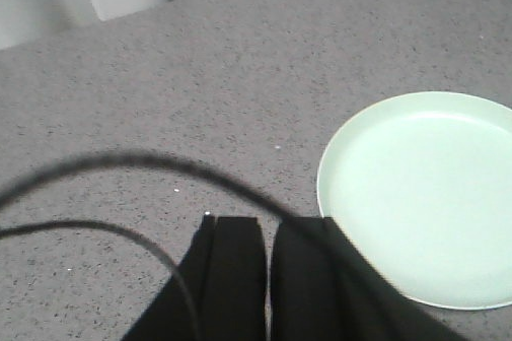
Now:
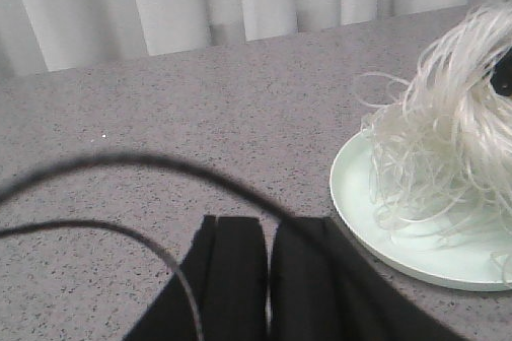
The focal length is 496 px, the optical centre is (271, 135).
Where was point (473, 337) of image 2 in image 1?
out of view
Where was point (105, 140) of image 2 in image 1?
[76, 144]
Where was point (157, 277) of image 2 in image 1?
hidden
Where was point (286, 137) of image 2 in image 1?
[265, 128]
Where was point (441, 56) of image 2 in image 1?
moved
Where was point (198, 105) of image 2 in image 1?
[166, 89]
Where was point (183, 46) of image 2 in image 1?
[136, 6]
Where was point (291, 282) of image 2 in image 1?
on the gripper
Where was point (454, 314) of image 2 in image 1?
hidden
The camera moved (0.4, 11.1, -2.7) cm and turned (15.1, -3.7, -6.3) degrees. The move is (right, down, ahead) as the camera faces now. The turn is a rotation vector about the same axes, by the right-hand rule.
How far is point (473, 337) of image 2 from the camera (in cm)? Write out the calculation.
Match in image 1: out of view, so can't triangulate
Estimated depth: about 28.5 cm
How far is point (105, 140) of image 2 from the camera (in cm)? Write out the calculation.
Match in image 1: (76, 144)
Lens distortion: small
With the camera's turn undone = (76, 144) rotated by (-15.1, 3.7, 6.3) degrees = (99, 256)
Parallax in y = 256 - 140 = 116 px
Pixels from centre = 256 - 135 = 121 px
Depth = (focal length * move down - pixels from centre * move ahead) / parallax = (496 * 11.1 - 121 * (-2.7)) / 116 = (5505.6 - (-326.7)) / 116 = 5832.3 / 116 = 50.3 cm
